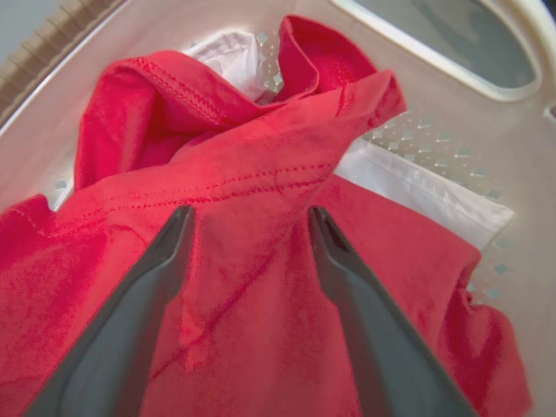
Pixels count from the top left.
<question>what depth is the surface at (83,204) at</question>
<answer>About 118 mm</answer>
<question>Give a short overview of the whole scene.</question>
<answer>A pale plastic basket with a perforated bottom holds a rumpled piece of red clothing with stitched seams, and some white material shows beneath it. Two dark gripper fingers reach in from the bottom of the view. Part of an opening in the basket's side is visible at the upper right.</answer>
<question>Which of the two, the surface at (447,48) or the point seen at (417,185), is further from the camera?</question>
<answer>The point seen at (417,185)</answer>
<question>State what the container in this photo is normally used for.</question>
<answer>A basket like this is normally used for holding and carrying laundry.</answer>
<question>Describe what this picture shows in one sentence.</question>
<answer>Two dark gripper fingers are held over a crumpled red garment in a pale plastic basket with small holes in it.</answer>
